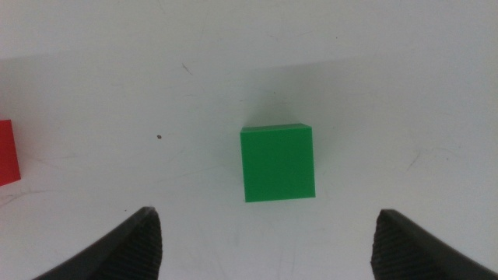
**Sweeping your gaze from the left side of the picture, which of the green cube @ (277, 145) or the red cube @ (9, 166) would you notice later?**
The green cube.

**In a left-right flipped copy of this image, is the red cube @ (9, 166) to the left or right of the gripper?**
Right.

